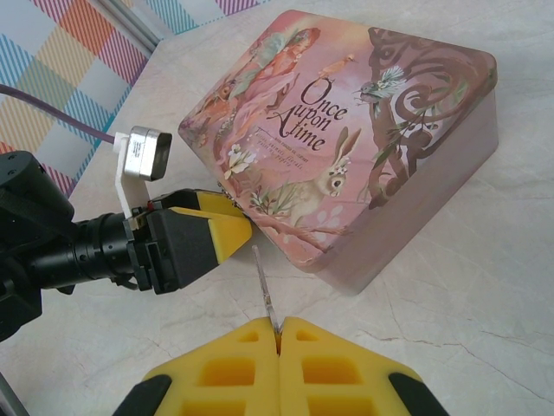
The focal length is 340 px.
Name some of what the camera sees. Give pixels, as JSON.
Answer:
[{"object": "key", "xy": [264, 287]}]

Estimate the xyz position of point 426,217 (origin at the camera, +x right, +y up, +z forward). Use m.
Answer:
(0.117, -0.007, 0.260)

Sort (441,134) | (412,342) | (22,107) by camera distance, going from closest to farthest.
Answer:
(441,134) → (412,342) → (22,107)

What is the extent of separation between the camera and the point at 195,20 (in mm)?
716

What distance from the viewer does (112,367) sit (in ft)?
1.27

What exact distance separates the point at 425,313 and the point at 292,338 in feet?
0.65

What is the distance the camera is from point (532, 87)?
0.27 meters

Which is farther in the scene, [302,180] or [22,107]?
[22,107]

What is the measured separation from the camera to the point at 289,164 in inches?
10.07

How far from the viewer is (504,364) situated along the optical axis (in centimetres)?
20.4

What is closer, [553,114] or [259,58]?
[553,114]

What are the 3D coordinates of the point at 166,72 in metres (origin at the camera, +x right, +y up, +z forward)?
(-0.215, 0.276, 0.683)

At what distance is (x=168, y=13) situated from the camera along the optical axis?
73.0 centimetres

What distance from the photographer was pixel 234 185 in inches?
11.01

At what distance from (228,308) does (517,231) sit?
24.9 cm

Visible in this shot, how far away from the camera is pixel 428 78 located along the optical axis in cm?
22.2

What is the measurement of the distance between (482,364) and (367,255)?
9.5cm

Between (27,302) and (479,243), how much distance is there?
354 millimetres
